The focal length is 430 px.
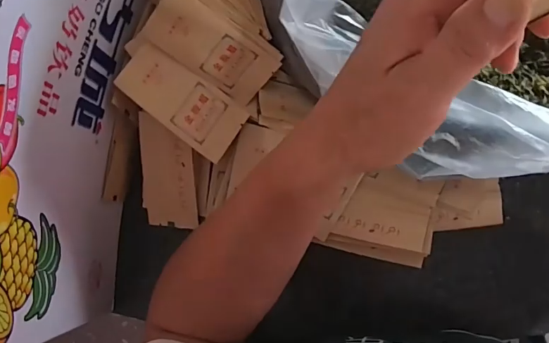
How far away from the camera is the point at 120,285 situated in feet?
1.371

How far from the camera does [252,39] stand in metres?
0.326

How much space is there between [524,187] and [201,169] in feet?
1.008

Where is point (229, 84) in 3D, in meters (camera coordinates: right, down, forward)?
(-0.038, -0.070, 0.353)

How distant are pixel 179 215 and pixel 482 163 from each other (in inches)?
10.91

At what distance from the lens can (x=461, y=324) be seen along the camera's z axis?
370 millimetres

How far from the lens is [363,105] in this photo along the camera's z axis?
17.0cm

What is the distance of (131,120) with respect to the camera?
36.8cm

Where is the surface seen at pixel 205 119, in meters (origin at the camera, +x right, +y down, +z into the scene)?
(-0.058, -0.041, 0.354)

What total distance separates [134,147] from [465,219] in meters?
0.310

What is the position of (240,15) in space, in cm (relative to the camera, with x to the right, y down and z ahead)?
(-3.1, -11.9, 32.4)

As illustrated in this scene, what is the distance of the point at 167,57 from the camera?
13.25 inches

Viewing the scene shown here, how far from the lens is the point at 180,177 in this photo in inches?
15.21

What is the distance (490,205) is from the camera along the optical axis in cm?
36.3

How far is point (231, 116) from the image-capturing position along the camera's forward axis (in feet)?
1.180
